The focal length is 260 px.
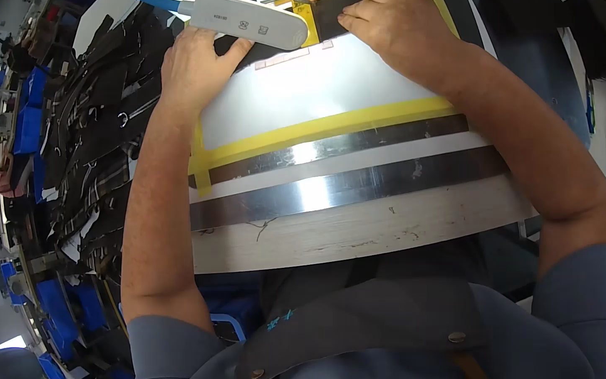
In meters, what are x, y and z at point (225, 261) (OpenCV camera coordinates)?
(-0.108, 0.099, 0.337)

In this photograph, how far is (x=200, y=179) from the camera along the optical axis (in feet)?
1.05

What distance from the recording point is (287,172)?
11.59 inches

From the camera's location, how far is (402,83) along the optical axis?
252 millimetres

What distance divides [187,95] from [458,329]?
324mm

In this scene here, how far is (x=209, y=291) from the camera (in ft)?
2.19

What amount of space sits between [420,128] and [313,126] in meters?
0.12

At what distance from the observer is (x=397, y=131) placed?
0.856 ft

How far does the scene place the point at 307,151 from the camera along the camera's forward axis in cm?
28.6

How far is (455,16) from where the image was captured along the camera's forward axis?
222 millimetres

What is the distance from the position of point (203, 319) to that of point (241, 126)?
0.767 feet

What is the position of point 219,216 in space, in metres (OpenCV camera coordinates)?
(-0.126, 0.040, 0.374)

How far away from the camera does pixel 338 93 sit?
27.1cm

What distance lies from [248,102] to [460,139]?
0.25 metres

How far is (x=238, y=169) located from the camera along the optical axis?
0.31 metres

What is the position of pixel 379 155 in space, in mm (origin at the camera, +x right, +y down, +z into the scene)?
(82, -37, 269)

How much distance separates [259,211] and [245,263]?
75 millimetres

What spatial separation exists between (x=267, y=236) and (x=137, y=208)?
0.16 m
